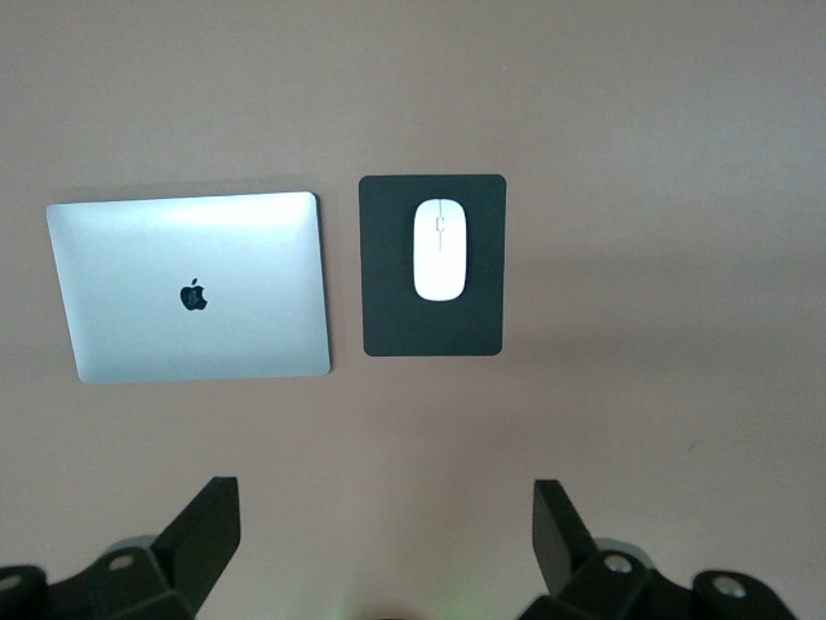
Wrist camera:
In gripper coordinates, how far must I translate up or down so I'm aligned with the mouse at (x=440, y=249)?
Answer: 0.100 m up.
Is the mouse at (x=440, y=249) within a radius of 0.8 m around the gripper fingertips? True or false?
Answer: True.
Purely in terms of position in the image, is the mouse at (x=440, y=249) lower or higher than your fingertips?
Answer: Higher.
